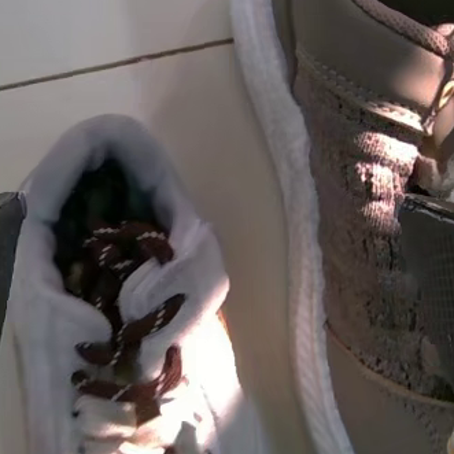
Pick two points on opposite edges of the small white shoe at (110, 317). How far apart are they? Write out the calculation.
Actual size ≈ 5.7 cm
Edge pixels: (16, 330), (222, 302)
Size in pixels = √((222 − 16)² + (330 − 302)²) = 208 px
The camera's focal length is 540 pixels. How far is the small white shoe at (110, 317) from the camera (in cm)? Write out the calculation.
Depth = focal length × actual size / size in pixels = 540 × 5.7 / 208 = 14.8 cm
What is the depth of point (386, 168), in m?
0.139
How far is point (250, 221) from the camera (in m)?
0.200
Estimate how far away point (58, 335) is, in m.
0.138
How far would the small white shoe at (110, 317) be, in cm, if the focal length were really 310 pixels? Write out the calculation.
Depth = focal length × actual size / size in pixels = 310 × 5.7 / 208 = 8.5 cm
